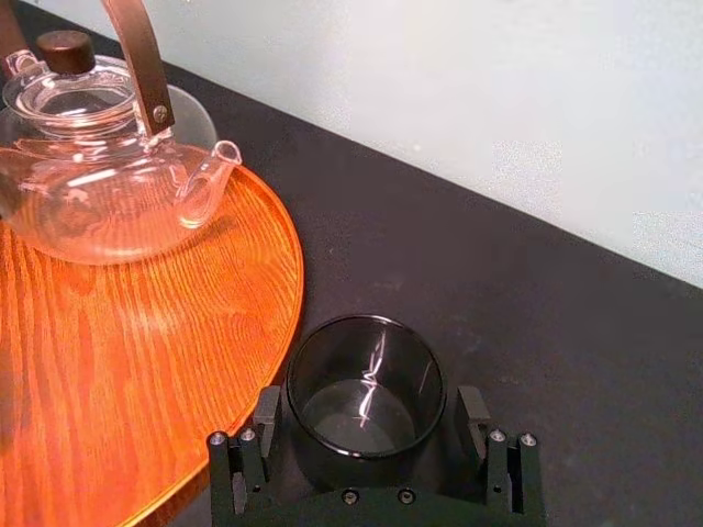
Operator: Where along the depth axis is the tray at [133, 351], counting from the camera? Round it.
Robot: 0.24 metres.
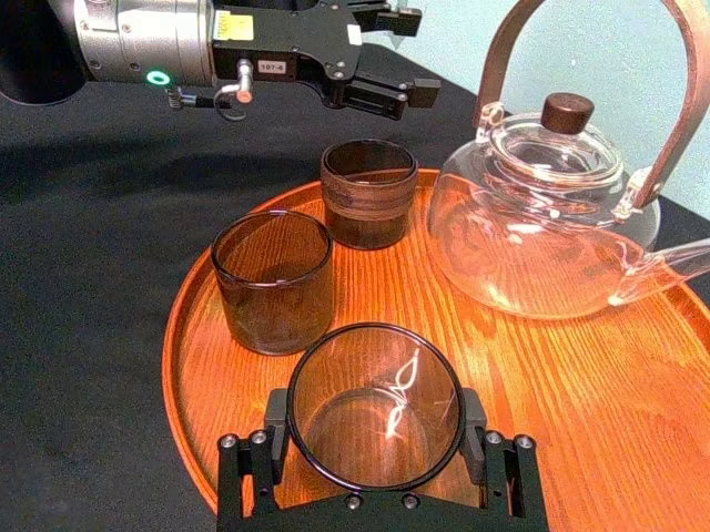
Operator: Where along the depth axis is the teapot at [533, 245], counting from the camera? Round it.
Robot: 0.25 metres.
